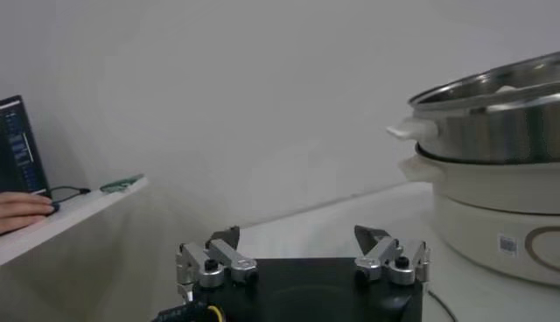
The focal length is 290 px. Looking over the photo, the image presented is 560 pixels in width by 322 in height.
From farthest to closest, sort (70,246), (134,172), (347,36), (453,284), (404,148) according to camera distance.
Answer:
(70,246) → (134,172) → (404,148) → (347,36) → (453,284)

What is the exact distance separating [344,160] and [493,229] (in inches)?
15.34

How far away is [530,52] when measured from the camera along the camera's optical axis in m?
0.613

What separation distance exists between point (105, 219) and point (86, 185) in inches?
4.11

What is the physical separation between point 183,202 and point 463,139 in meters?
0.646

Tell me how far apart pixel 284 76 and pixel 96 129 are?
493mm

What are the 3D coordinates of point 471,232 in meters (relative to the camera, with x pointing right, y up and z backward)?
(0.234, -0.085, -0.354)

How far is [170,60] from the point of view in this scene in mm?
671

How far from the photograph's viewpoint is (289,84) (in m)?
0.664

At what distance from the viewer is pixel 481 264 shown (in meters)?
0.365

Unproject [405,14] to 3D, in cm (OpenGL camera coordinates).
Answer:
(26.4, 32.1, -61.3)

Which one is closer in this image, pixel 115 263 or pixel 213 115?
pixel 213 115

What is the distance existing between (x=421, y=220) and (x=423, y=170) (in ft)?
0.565

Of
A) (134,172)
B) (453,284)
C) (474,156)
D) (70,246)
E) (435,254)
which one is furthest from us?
(70,246)

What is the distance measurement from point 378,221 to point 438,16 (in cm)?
45.6

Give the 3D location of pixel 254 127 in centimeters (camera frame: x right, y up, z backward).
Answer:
(-6.9, 8.7, -69.2)

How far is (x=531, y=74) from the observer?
18.07 inches

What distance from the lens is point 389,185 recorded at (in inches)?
27.61

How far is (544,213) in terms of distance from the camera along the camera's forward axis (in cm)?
28.2

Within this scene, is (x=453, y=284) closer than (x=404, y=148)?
Yes

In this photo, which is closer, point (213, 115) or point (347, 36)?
point (347, 36)

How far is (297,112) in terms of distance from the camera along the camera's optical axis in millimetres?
677

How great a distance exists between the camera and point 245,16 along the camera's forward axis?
637 millimetres
